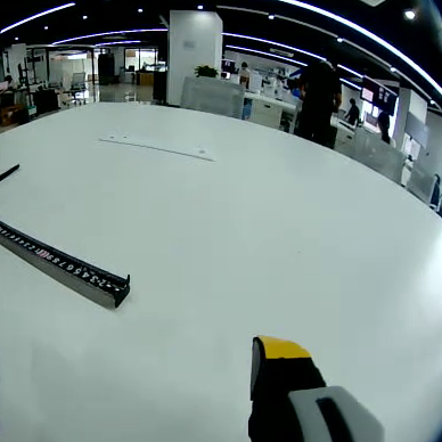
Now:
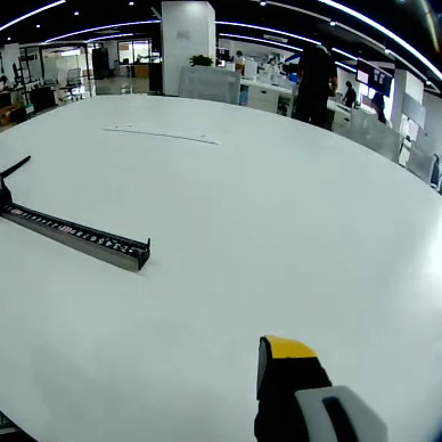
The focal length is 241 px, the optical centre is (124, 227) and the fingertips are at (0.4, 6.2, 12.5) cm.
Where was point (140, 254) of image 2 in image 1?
[117, 292]
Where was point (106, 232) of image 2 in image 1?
[84, 262]
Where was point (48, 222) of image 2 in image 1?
[26, 243]
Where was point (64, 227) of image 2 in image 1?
[41, 251]
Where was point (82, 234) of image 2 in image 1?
[59, 261]
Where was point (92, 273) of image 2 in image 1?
[69, 305]
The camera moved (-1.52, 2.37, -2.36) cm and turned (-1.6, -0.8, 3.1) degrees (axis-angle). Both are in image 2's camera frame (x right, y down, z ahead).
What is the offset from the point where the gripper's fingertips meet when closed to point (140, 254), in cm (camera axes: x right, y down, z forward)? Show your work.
Match in image 1: (117, 292)
Lens distortion: small
Without the rotation = (117, 292) rotated by (1.6, 0.8, -3.1) degrees = (124, 285)
Parallax in y = 285 − 254 = 31 px
Pixels from centre = 285 − 227 = 58 px
Depth = (focal length × move down − pixels from centre × move ahead) ÷ parallax = (241 × 2.37 − 58 × (-2.36)) ÷ 31 = (571.17 − (-136.88)) ÷ 31 = 708.05 ÷ 31 = 22.8 cm
Right of the camera = (x − centre x) × depth ÷ focal length = (140 − 124) × 22.8 ÷ 241 = 1.5 cm
Down from the camera = (y − centre y) × depth ÷ focal length = (254 − 227) × 22.8 ÷ 241 = 2.6 cm
Offset = (right, down, depth) − fingertips = (1.5, 2.6, 22.8) − (0.4, 6.2, 12.5) = (1.1, -3.6, 10.3) cm
If I closed now, would that point be between the fingertips? no
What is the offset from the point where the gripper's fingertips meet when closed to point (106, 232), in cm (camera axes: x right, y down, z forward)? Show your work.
Match in image 1: (84, 262)
Lens distortion: small
Without the rotation = (84, 262) rotated by (1.6, 0.8, -3.1) degrees = (89, 257)
Parallax in y = 257 − 232 = 25 px
Pixels from centre = 257 − 227 = 30 px
Depth = (focal length × move down − pixels from centre × move ahead) ÷ parallax = (241 × 2.37 − 30 × (-2.36)) ÷ 25 = (571.17 − (-70.8)) ÷ 25 = 641.97 ÷ 25 = 25.7 cm
Right of the camera = (x − centre x) × depth ÷ focal length = (106 − 124) × 25.7 ÷ 241 = -1.9 cm
Down from the camera = (y − centre y) × depth ÷ focal length = (232 − 227) × 25.7 ÷ 241 = 0.5 cm
Offset = (right, down, depth) − fingertips = (-1.9, 0.5, 25.7) − (0.4, 6.2, 12.5) = (-2.3, -5.7, 13.2) cm
If I closed now, would that point be between the fingertips? no
